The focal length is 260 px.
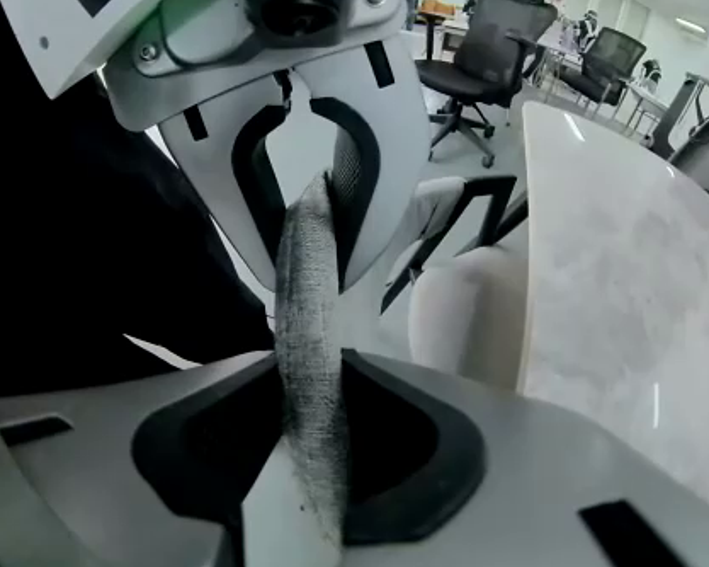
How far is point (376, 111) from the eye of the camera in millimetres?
82

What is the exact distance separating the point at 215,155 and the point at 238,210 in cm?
2.6

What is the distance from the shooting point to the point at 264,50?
0.190 ft

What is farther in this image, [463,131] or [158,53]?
[463,131]

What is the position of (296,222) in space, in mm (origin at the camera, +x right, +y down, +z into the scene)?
(-28, -30, 121)

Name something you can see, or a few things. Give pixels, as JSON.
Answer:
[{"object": "office chair", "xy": [504, 40]}]

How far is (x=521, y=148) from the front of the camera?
1510 mm

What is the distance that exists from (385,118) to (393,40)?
0.029 meters

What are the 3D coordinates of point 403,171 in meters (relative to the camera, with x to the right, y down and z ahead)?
(0.021, -0.046, 0.099)

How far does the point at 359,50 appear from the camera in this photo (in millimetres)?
66

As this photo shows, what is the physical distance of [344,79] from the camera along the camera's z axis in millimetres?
72

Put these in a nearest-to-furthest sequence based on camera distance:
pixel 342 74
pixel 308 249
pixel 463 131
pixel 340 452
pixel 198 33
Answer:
pixel 198 33
pixel 342 74
pixel 340 452
pixel 308 249
pixel 463 131

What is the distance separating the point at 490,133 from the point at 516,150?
0.704 ft

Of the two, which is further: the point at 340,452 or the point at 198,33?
the point at 340,452

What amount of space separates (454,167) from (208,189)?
155.4 cm

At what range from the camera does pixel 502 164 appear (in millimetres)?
1410

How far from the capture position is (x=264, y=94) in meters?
0.072

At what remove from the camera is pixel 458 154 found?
142.1 centimetres
